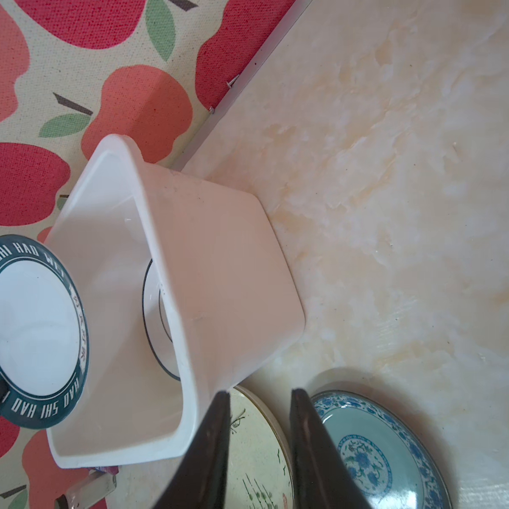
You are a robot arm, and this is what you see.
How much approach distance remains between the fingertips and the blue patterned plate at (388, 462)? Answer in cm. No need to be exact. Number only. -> 10
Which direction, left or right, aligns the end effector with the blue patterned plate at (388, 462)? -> right
